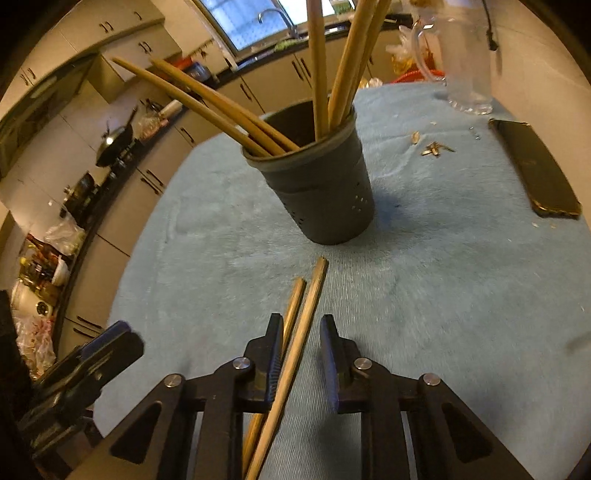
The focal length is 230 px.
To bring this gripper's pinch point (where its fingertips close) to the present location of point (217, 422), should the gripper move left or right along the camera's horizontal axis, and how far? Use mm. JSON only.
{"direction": "left", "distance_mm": 25}

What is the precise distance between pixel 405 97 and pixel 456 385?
0.390 m

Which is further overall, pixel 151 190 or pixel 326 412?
pixel 151 190

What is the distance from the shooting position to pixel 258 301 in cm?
19.5

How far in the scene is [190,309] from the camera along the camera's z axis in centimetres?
22.5

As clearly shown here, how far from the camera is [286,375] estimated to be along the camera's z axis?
0.490ft

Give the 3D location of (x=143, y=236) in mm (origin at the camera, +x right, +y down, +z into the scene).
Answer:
(-318, -50, 380)

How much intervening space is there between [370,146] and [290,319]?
0.703 feet

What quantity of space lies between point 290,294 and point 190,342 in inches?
4.75

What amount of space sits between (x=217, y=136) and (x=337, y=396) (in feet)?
1.923

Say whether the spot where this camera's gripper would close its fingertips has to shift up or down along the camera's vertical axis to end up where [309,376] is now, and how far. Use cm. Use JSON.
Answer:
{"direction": "down", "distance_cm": 4.5}

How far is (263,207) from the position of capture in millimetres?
255

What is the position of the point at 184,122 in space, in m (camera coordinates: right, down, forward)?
(-0.714, -0.858, 1.076)

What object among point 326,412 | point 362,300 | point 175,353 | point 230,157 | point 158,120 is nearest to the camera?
point 326,412

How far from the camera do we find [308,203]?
152mm

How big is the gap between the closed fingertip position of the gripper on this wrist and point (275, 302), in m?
0.063

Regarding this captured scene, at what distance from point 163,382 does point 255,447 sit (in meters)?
0.121

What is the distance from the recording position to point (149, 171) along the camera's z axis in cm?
91.0

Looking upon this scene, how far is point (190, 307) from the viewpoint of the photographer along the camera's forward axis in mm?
227

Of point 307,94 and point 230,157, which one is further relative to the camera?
point 307,94

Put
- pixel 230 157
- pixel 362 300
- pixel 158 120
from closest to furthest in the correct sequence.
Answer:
pixel 362 300 → pixel 230 157 → pixel 158 120

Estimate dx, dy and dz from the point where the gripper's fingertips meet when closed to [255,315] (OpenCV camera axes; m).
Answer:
(-0.039, 0.010, 0.060)

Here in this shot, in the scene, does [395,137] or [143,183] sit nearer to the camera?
[395,137]

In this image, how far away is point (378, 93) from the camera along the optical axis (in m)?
0.301

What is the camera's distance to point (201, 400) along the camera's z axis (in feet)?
0.211

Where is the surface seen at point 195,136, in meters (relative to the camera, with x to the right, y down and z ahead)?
(-0.662, -0.796, 1.175)

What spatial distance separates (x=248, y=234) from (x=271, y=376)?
184 millimetres
